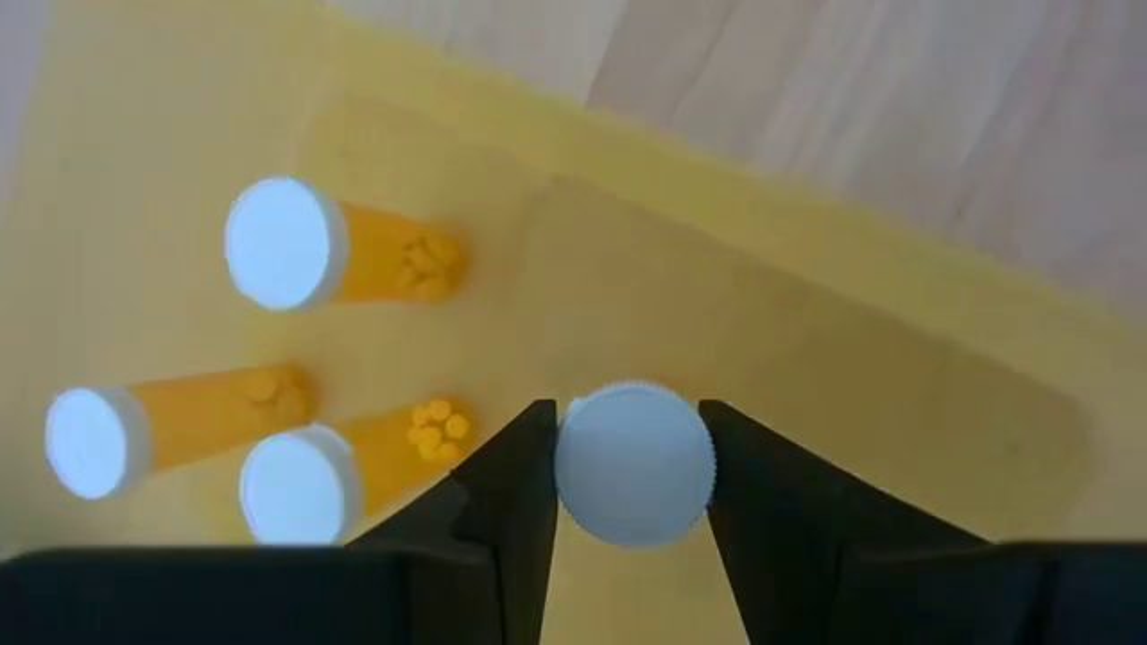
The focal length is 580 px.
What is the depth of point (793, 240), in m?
0.149
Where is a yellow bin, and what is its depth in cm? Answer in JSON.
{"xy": [807, 341], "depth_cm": 14.9}
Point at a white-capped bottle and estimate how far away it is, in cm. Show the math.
Pixel: (631, 464)
Edge pixels: (636, 382), (636, 545)
Apparent size = 545 − 382 = 163 px
Physical size ≈ 2.6 cm
Distance from the camera = focal length × physical size ÷ apparent size = 580 × 2.6 ÷ 163 = 9.3 cm
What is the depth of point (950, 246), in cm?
13.9
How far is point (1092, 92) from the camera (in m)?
0.130
